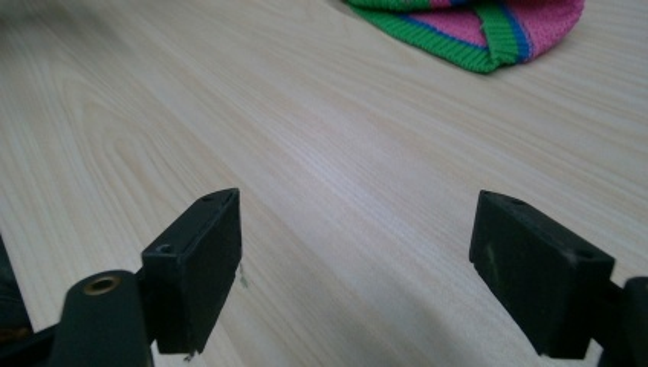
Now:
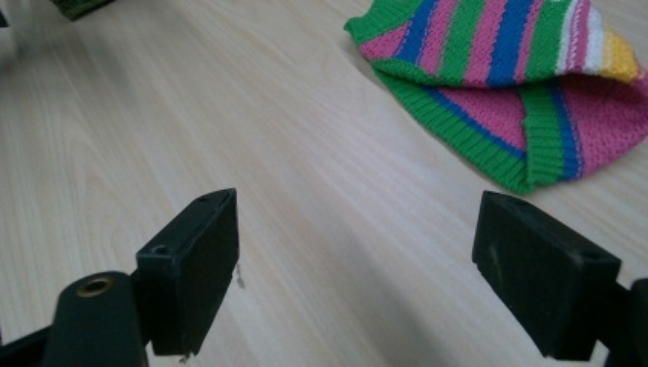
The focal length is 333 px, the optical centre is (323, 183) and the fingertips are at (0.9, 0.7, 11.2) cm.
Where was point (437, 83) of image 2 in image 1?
[408, 6]
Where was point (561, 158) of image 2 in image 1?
[515, 44]
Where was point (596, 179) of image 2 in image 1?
[544, 61]
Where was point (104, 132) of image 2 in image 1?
[97, 70]
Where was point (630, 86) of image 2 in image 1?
out of view
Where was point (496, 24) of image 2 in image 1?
out of view
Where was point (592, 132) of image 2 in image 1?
[535, 25]
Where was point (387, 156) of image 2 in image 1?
[372, 62]
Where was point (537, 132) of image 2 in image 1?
[493, 30]
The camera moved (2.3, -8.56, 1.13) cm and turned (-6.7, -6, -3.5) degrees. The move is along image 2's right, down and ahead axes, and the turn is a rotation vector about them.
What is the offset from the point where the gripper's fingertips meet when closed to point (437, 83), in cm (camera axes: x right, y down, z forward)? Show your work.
Match in image 1: (408, 6)
Lens distortion: small
Without the rotation = (408, 6) rotated by (6.7, 6, 3.5) degrees = (468, -48)
Parallax in y = -48 - 83 = -131 px
Pixels from centre = -48 - 183 = -231 px
Depth = (focal length · move down - pixels from centre · move ahead) / parallax = (333 · (-8.56) - (-231) · 1.13) / (-131) = (-2850.48 - (-261.03)) / (-131) = -2589.45 / (-131) = 19.8 cm
Right of the camera = (x - centre x) · depth / focal length = (437 - 323) · 19.8 / 333 = 6.8 cm
Down from the camera = (y - centre y) · depth / focal length = (83 - 183) · 19.8 / 333 = -5.9 cm
From the fingertips = (right, down, depth) - fingertips = (6.8, -5.9, 19.8) - (0.9, 0.7, 11.2) = (5.9, -6.6, 8.6) cm
Between the fingers? no
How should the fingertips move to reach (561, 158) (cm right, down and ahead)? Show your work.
Match in image 1: (515, 44)
Lens distortion: small
Without the rotation = (515, 44) rotated by (6.7, 6, 3.5) degrees = (589, -2)
Parallax in y = -2 - 158 = -160 px
Pixels from centre = -2 - 183 = -185 px
Depth = (focal length · move down - pixels from centre · move ahead) / parallax = (333 · (-8.56) - (-185) · 1.13) / (-160) = (-2850.48 - (-209.05)) / (-160) = -2641.43 / (-160) = 16.5 cm
Right of the camera = (x - centre x) · depth / focal length = (561 - 323) · 16.5 / 333 = 11.8 cm
Down from the camera = (y - centre y) · depth / focal length = (158 - 183) · 16.5 / 333 = -1.2 cm
From the fingertips = (right, down, depth) - fingertips = (11.8, -1.2, 16.5) - (0.9, 0.7, 11.2) = (10.9, -1.9, 5.3) cm
Between the fingers? no
